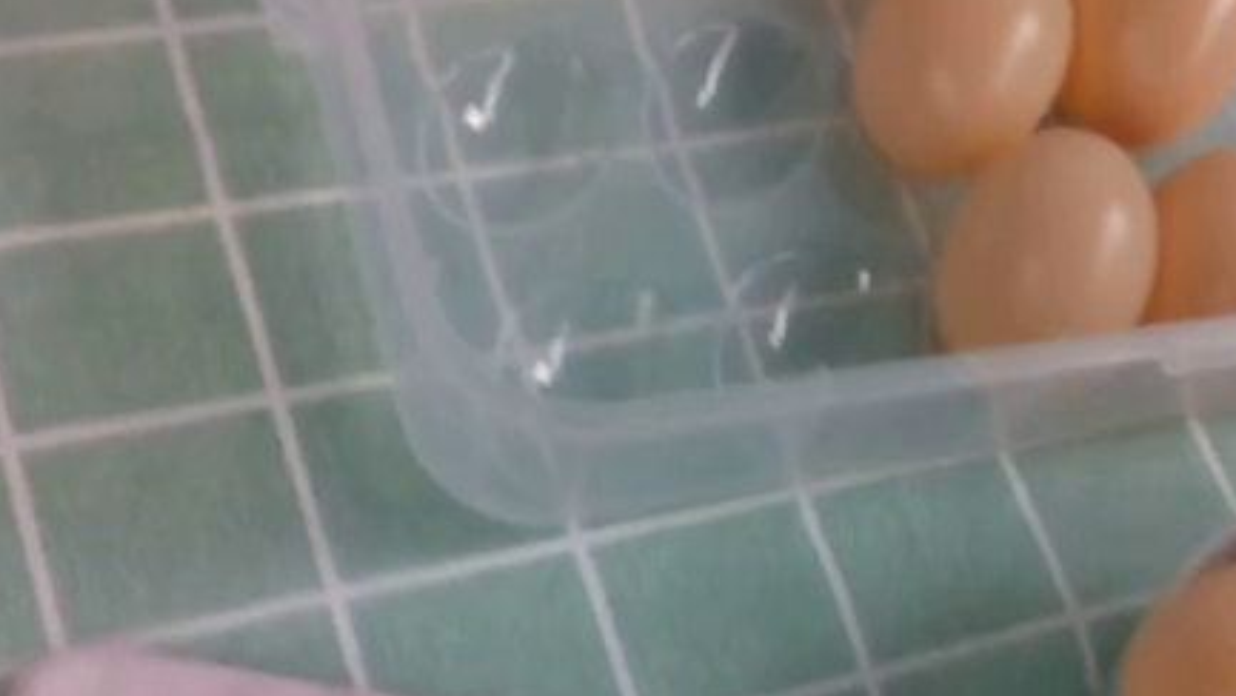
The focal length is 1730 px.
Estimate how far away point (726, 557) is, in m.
0.33
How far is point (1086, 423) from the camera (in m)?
0.35
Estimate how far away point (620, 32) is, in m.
0.36
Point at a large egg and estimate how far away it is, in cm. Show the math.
Location: (1051, 235)
Opposite edges: (942, 248), (1155, 220)
Size in the image = sqrt((1155 - 942)^2 + (248 - 220)^2) = 215 px
Actual size ≈ 4.1 cm
Distance from the camera = focal length * actual size / size in the image = 1730 * 4.1 / 215 = 33.0 cm
